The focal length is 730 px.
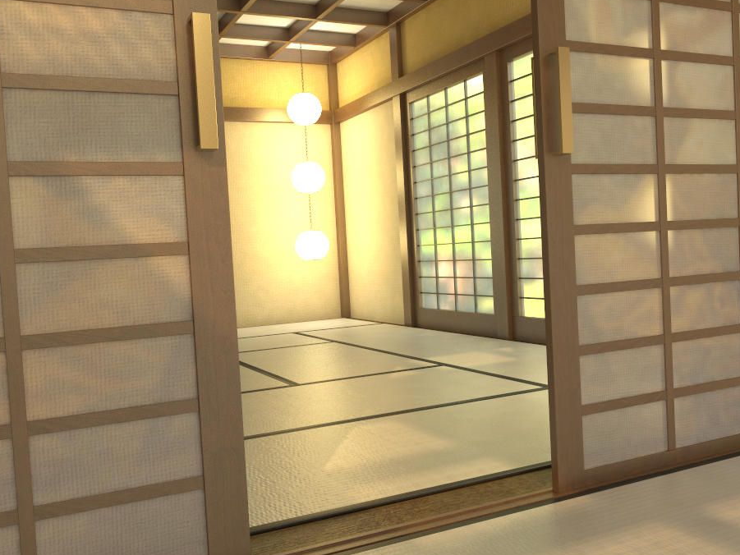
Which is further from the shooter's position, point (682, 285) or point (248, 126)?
point (248, 126)

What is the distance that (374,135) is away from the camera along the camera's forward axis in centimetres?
759

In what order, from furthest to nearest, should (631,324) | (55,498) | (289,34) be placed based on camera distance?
(289,34) > (631,324) > (55,498)

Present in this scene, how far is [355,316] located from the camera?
8.28 m

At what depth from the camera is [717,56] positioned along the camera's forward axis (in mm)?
2433

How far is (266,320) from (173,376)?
642 centimetres

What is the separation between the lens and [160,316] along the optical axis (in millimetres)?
1633

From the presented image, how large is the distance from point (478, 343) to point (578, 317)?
3.35 meters

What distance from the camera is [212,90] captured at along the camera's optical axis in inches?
64.1

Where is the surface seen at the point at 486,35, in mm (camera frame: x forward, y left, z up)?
(5654, -901, 1869)

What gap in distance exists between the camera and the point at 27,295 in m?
1.51

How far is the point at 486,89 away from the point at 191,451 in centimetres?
466

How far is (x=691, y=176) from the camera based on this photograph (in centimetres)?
239

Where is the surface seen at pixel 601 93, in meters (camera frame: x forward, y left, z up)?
(2.21, -0.70, 0.56)

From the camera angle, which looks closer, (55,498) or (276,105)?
(55,498)

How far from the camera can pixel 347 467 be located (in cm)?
250

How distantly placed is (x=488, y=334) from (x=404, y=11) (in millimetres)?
3083

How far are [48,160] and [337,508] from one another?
123 cm

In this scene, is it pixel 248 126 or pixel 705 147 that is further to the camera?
pixel 248 126

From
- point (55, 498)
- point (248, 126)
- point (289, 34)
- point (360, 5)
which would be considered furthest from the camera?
point (248, 126)

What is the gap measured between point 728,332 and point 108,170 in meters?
2.03

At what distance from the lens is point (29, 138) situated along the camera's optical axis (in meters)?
1.51

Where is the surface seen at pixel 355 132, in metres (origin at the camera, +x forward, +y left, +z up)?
(7.98, 0.16, 1.59)
